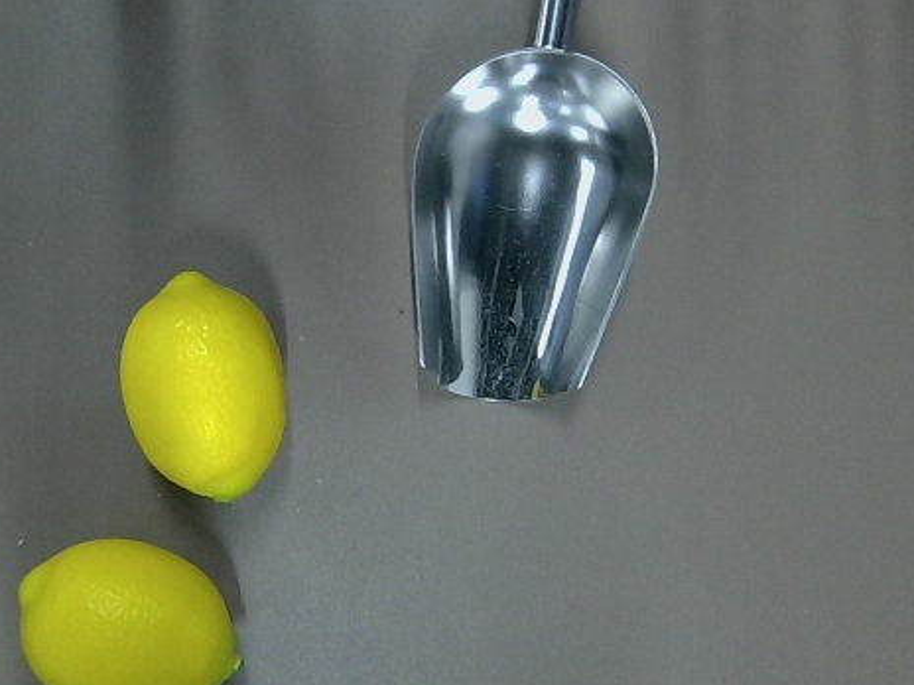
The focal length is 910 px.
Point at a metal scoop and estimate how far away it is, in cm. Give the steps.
Position in the image: (536, 154)
Edges: (424, 126), (651, 126)
Apparent span = 651 − 424 = 227 px
Real span ≈ 8.9 cm
Distance from the camera = focal length × real span ÷ apparent span = 910 × 8.9 ÷ 227 = 35.7 cm
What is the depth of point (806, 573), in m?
0.411
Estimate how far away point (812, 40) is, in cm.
40.2
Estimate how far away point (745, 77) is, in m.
0.402
